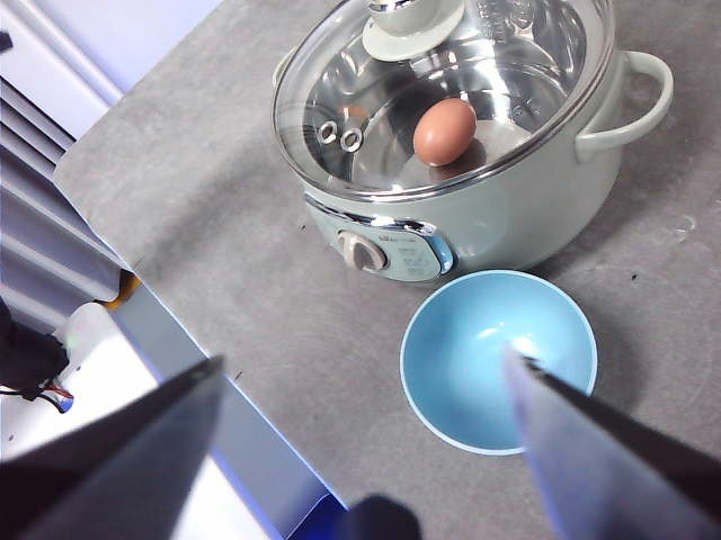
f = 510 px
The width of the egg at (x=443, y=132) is 5.5cm.
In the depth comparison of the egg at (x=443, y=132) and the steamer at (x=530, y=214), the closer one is the steamer.
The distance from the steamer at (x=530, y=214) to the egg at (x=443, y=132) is 10.6cm.
